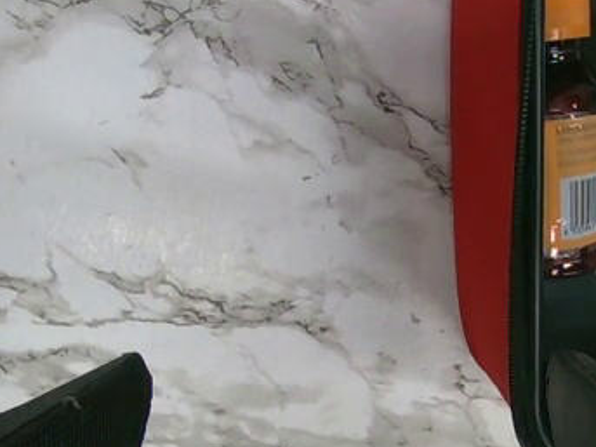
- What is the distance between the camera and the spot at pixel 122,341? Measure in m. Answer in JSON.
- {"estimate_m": 0.298}
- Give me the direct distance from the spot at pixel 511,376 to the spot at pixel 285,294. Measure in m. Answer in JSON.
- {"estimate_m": 0.111}
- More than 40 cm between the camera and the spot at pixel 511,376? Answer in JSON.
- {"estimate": false}
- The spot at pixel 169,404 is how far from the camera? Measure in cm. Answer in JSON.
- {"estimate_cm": 30.7}
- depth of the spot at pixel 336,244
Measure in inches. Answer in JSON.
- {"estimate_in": 11.4}
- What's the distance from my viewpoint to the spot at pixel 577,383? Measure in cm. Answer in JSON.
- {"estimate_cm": 12.2}
